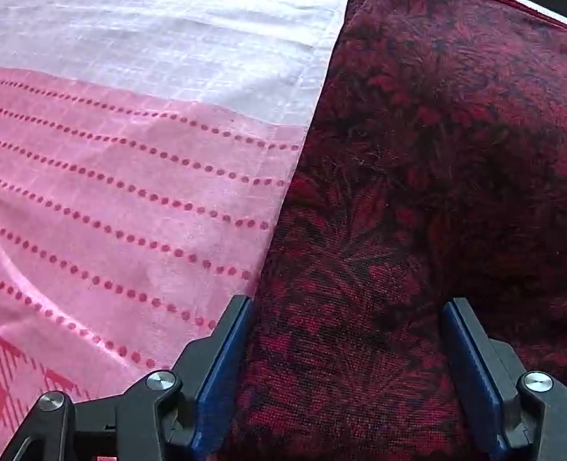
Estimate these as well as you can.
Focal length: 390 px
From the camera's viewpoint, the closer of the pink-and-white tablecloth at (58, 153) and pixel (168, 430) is pixel (168, 430).
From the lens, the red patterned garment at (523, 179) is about 12.1 centimetres away.
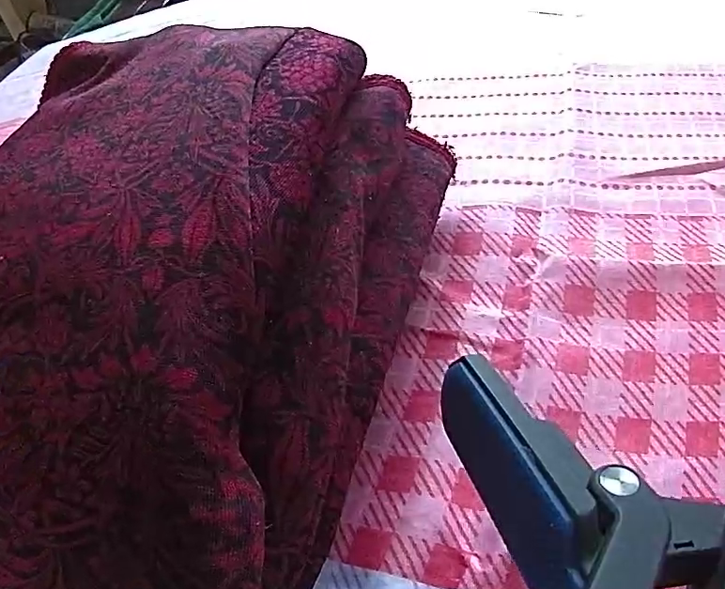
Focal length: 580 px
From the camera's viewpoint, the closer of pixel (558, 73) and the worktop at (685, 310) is the worktop at (685, 310).
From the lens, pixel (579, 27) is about 33.7 centimetres away.
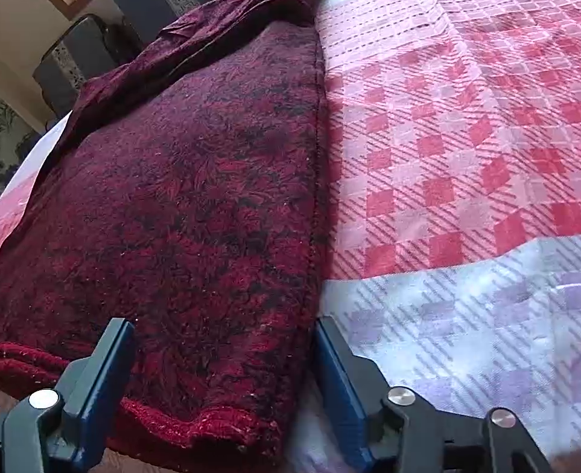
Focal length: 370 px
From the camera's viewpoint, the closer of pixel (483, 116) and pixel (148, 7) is pixel (483, 116).
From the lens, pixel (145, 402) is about 12.7 centimetres away.
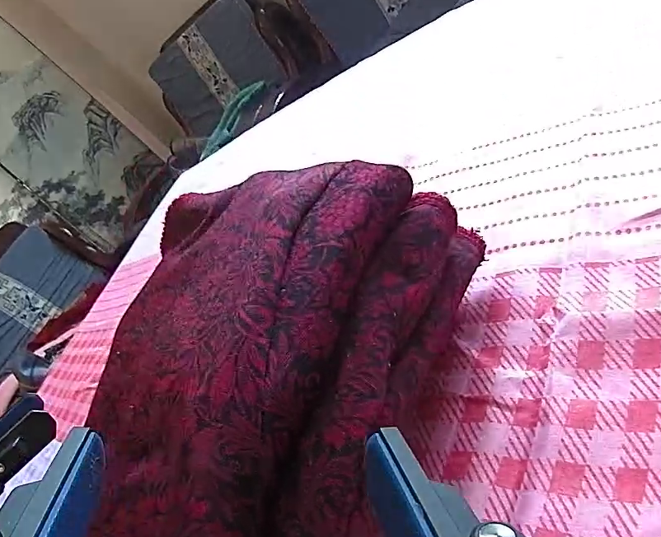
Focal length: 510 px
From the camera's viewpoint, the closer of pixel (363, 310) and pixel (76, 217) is pixel (363, 310).
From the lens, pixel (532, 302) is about 23.2 centimetres away.
